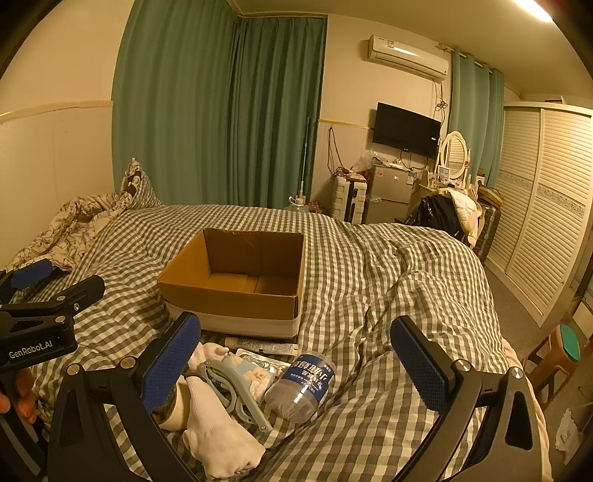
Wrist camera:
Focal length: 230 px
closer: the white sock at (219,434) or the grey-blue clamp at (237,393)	white sock
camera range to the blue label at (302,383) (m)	0.239
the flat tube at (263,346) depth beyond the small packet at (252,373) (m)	0.058
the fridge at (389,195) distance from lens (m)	1.935
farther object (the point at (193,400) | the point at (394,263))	point at (394,263)
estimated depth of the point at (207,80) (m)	1.419
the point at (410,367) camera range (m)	0.081
